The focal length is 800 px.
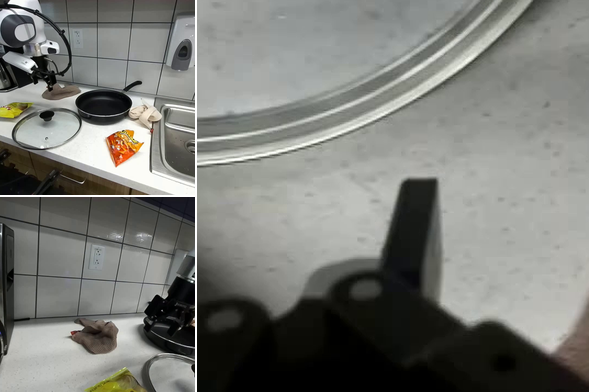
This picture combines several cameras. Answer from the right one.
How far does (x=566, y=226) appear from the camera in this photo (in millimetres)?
329

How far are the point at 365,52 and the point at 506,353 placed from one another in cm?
19.5

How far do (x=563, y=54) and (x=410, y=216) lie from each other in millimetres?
162

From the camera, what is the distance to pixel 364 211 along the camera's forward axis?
1.029ft

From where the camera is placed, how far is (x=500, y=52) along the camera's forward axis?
280mm

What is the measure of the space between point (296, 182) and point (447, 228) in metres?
0.062

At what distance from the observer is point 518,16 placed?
268 mm

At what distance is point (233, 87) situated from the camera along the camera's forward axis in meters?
0.278

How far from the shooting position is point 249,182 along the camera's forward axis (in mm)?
302

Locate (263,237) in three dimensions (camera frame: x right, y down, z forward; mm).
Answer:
(-48, 15, 316)

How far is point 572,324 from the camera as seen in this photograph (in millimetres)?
361

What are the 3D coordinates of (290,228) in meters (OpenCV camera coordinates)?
(-0.038, 0.011, 0.315)

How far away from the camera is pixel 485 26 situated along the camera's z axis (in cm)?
27.1

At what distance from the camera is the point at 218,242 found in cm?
31.5

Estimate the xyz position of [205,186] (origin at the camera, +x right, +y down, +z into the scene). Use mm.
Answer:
(-66, -4, 301)

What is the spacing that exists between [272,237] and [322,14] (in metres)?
0.093

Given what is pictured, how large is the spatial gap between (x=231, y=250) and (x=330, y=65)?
0.283 feet
